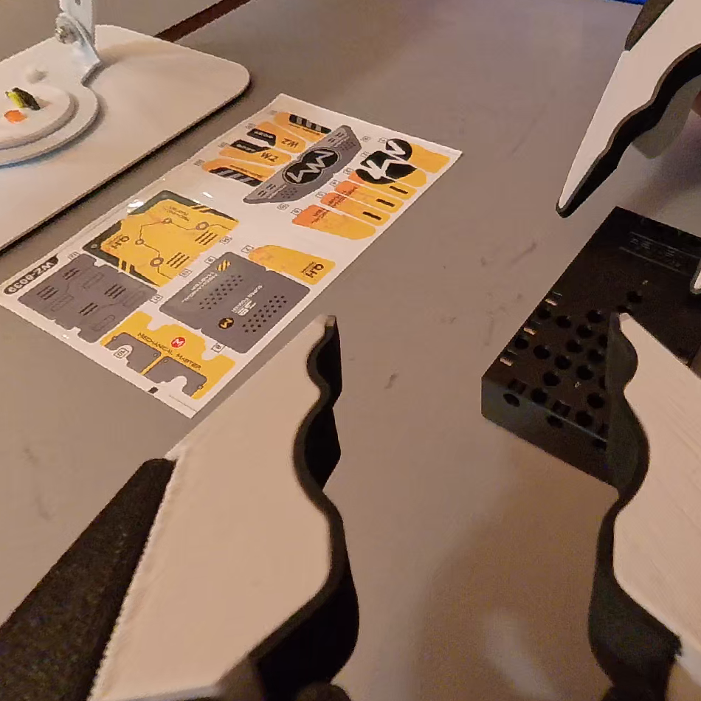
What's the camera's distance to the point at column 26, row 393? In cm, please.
26.2 cm

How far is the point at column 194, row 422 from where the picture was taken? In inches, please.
9.3 in

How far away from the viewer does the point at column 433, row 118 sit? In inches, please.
13.5 in

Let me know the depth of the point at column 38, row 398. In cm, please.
25.9 cm

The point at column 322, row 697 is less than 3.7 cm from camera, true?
No

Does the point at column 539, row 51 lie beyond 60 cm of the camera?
No

